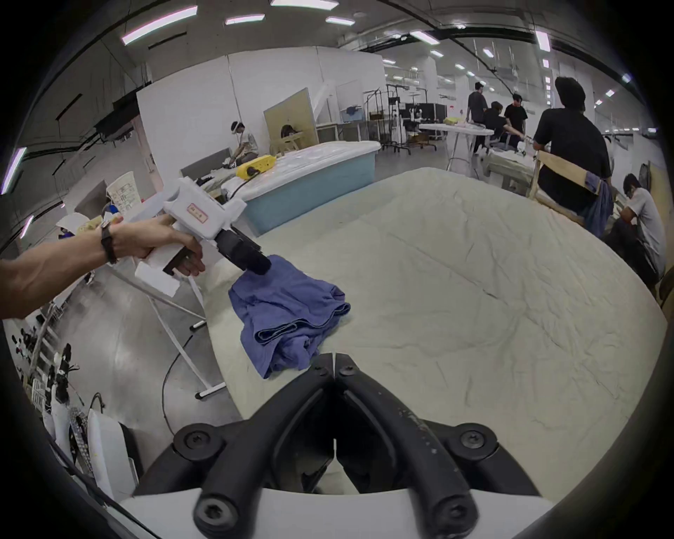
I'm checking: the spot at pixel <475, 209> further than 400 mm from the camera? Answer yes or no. yes
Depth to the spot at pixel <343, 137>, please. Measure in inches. approximately 168.8 in
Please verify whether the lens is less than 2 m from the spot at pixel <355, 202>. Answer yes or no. yes
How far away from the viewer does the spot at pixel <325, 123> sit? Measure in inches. approximately 147.8 in
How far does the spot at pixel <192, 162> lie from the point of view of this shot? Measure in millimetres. approximately 2987 mm
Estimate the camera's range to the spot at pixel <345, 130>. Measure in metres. approximately 4.092 m
